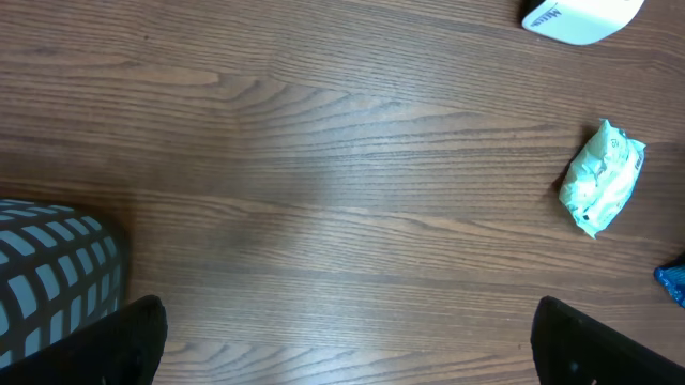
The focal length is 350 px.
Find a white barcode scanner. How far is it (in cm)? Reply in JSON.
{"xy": [576, 21], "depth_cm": 34.2}
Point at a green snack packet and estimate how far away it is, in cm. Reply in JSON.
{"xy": [605, 169], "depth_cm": 37.5}
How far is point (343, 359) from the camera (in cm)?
39.8
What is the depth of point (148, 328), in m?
0.090
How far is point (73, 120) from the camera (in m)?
0.330
